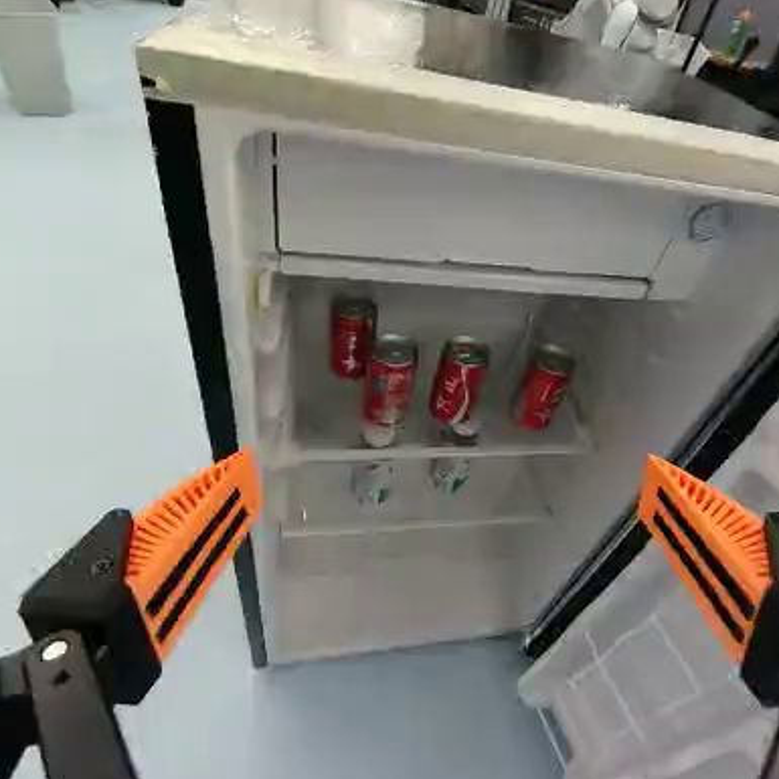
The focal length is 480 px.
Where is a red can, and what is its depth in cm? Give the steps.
Pixel: (551, 367)
Edge pixels: (526, 428), (559, 347)
Size in the image = sqrt((559 - 526)^2 + (428 - 347)^2) = 87 px
Physical size ≈ 11.2 cm
Distance = focal length * physical size / size in the image = 480 * 11.2 / 87 = 61.8 cm
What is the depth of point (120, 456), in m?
0.900
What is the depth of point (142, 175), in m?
1.722
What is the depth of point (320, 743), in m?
0.647
